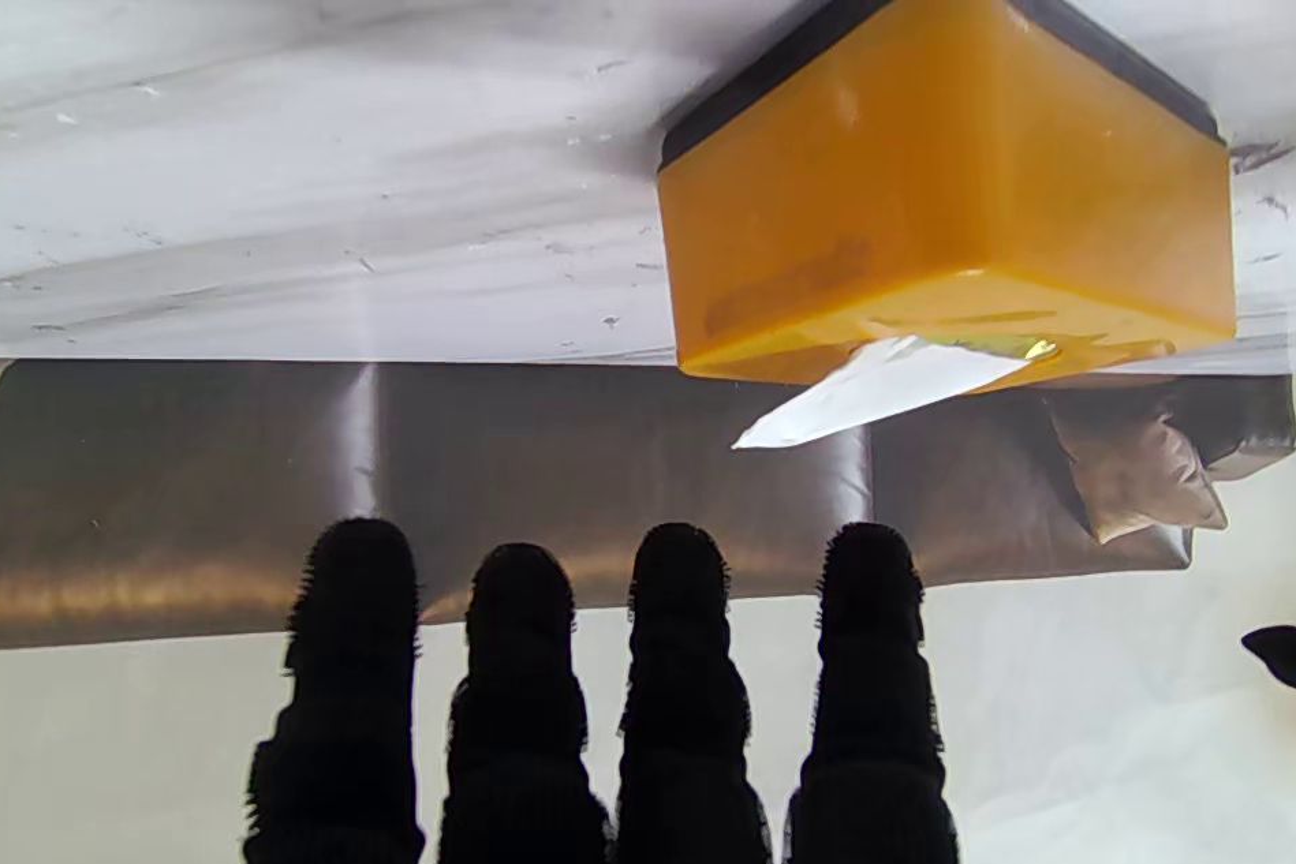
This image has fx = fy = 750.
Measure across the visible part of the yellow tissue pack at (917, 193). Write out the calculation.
Real size ~ 17.7 cm
Endpoints: (658, 193), (1228, 193)
Size in the image = 1228 - 658 = 570 px
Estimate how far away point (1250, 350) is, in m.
0.667
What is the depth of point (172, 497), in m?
0.462
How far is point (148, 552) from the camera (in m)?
0.453
